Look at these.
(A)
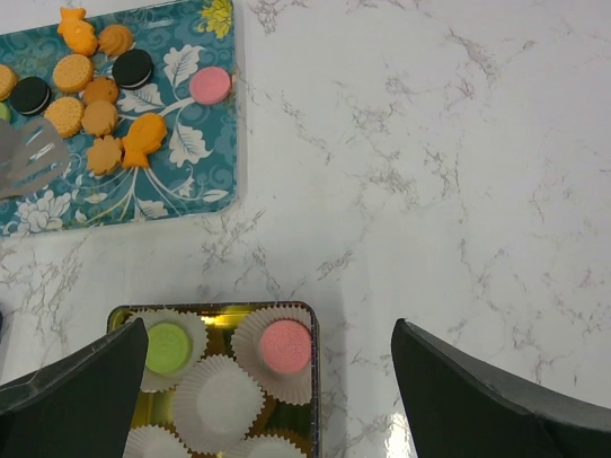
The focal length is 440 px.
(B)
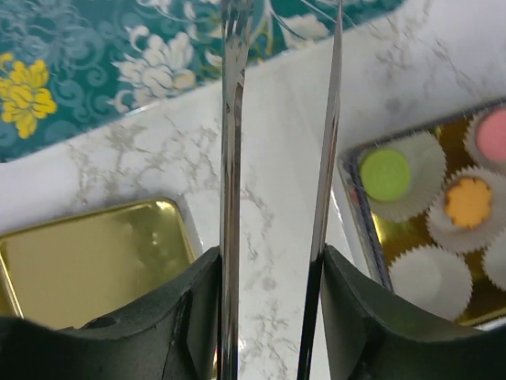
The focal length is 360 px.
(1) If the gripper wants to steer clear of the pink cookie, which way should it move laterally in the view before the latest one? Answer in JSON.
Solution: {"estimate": "right"}
